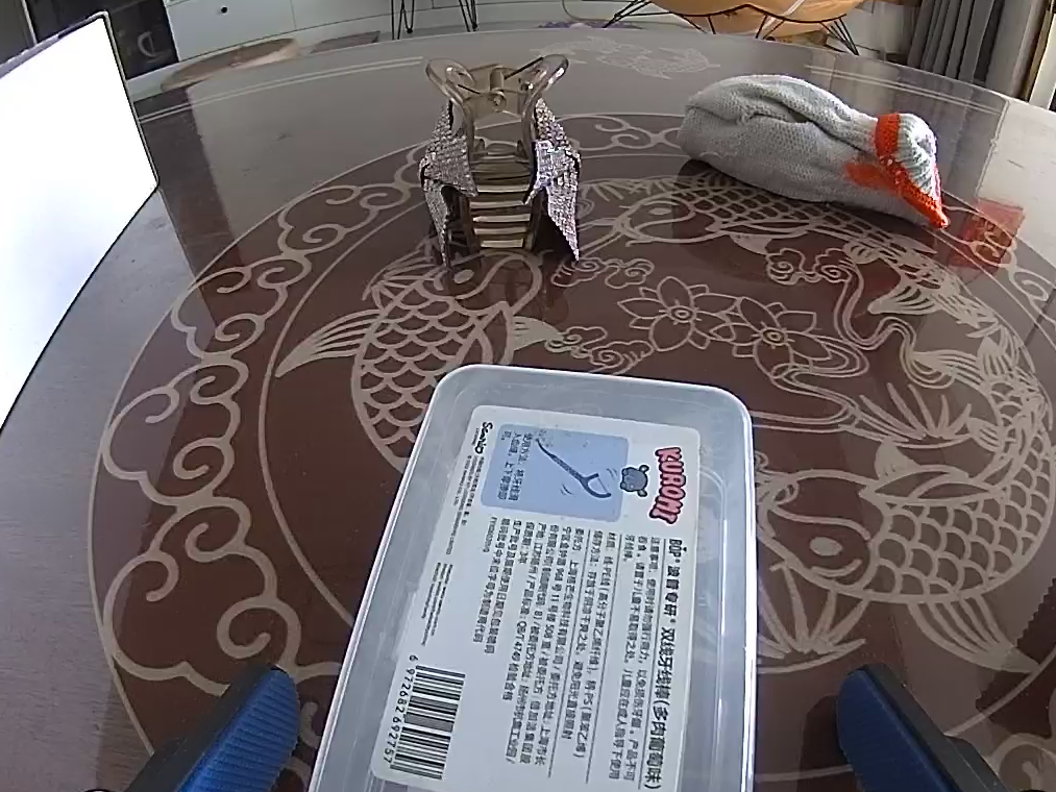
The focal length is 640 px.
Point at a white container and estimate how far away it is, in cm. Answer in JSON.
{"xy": [524, 739], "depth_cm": 7.8}
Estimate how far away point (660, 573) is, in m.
0.092
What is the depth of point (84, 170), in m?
0.188
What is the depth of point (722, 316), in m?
0.176
